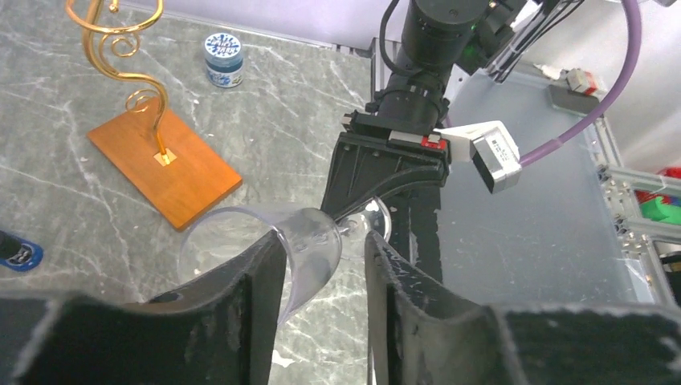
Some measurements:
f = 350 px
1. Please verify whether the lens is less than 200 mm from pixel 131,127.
No
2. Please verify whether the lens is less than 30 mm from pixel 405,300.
No
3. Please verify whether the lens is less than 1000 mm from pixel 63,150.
Yes
